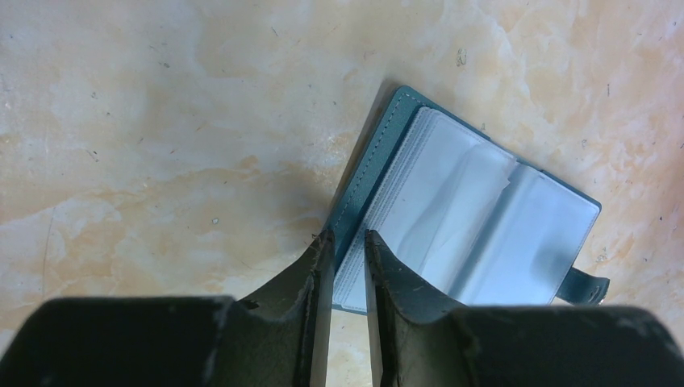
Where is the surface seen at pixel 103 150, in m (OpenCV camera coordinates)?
(-0.080, -0.014, 0.113)

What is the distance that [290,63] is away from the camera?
12.7 centimetres

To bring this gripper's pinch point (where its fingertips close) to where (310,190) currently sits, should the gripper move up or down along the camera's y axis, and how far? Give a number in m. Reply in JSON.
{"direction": "up", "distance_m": 0.020}

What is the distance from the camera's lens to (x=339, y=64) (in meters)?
0.134

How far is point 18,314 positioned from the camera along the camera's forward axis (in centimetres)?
11.8

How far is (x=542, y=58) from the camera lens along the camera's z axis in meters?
0.170

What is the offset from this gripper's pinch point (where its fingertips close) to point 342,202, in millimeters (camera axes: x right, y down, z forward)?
(-2, -15, 0)

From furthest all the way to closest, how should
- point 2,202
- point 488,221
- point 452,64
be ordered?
point 488,221 → point 452,64 → point 2,202

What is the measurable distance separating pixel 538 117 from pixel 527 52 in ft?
0.114

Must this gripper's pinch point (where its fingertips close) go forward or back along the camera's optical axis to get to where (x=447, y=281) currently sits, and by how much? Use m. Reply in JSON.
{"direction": "forward", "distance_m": 0.033}

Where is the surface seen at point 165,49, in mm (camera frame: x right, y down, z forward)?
(-59, -46, 111)

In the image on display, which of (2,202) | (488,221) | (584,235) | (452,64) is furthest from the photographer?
(584,235)

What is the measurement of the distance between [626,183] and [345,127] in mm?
205

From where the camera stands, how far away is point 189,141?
122mm

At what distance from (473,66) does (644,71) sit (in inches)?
4.91

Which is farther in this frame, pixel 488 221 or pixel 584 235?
pixel 584 235

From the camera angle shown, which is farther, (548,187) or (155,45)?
(548,187)

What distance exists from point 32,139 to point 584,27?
23.6 cm

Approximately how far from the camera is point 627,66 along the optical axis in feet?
0.638

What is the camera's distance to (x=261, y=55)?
12.2 centimetres

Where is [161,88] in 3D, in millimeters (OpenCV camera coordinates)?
(-61, -35, 114)

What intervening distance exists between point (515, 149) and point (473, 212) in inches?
1.63

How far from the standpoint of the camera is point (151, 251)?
0.422ft

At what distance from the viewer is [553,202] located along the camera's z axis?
188 mm

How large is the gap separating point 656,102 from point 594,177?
0.061 metres

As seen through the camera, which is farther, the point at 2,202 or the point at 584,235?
the point at 584,235

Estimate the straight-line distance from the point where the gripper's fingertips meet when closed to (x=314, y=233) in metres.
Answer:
0.015
